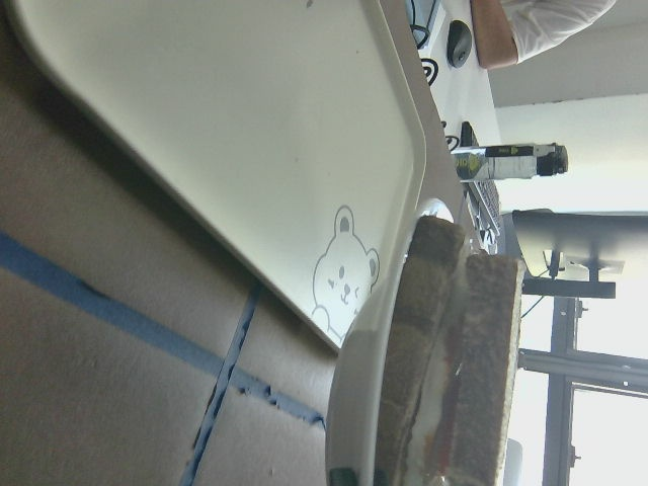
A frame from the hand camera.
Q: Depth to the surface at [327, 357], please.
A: 330 millimeters.
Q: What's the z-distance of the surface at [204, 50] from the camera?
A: 226 millimeters.
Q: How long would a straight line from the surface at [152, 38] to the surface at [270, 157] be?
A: 92 millimeters.
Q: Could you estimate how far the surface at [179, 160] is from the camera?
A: 214 millimeters.
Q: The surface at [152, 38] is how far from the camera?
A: 200 millimeters.
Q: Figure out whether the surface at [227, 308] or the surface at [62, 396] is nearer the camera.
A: The surface at [62, 396].
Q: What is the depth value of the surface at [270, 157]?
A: 272 millimeters.
